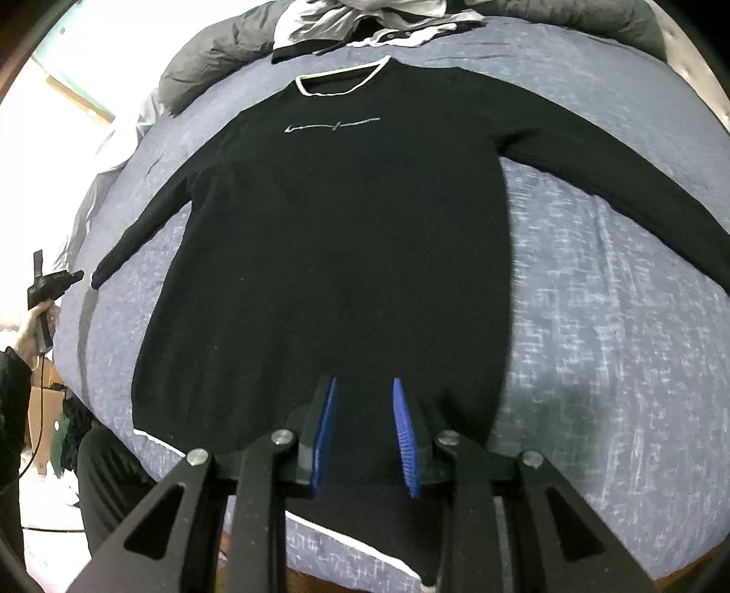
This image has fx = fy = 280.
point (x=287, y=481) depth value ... 2.6 inches
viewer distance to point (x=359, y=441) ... 7.3 inches
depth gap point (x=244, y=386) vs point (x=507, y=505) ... 6.5 inches
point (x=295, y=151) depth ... 12.0 inches
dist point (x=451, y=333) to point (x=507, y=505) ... 5.4 inches
